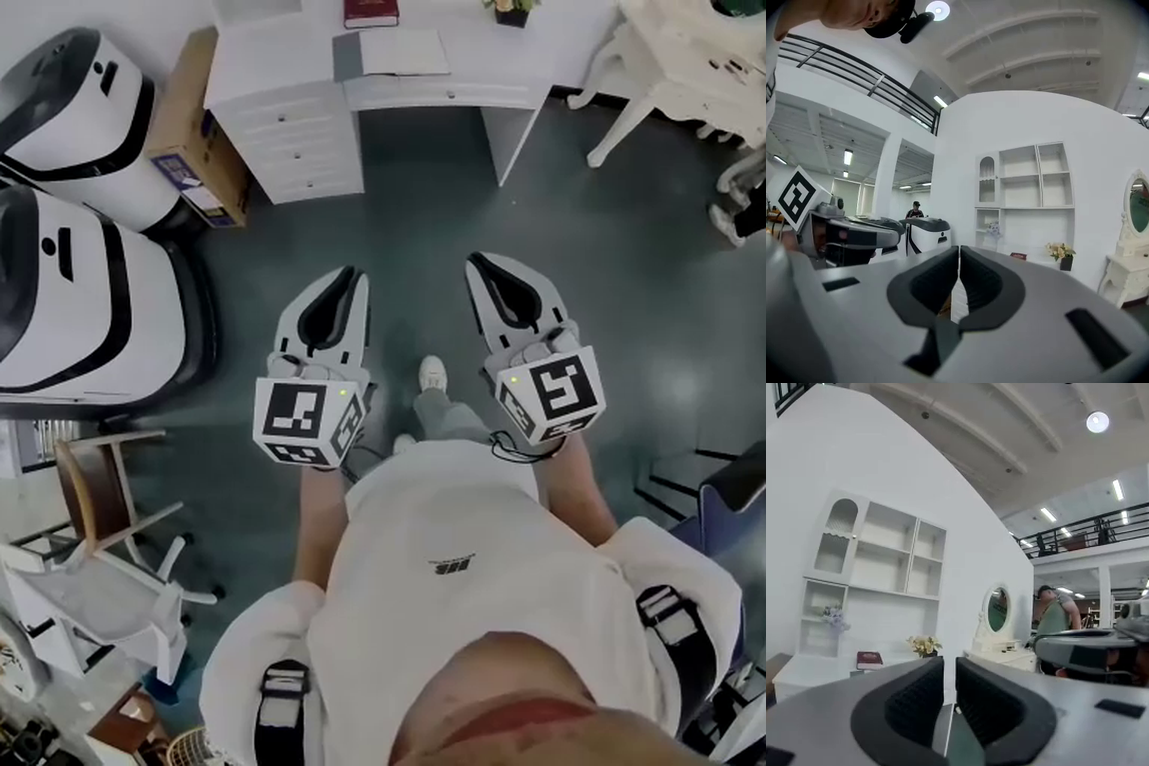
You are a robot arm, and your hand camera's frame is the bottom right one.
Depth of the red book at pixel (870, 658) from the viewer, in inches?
It's about 35.2 inches away.

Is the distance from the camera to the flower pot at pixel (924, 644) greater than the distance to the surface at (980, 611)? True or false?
False

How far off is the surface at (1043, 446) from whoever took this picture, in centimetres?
The surface at (1043, 446) sits about 432.1 centimetres away.

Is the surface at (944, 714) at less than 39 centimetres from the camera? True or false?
False

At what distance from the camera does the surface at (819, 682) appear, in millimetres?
I'd say 517 millimetres.

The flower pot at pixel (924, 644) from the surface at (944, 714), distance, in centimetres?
About 51.2 centimetres.

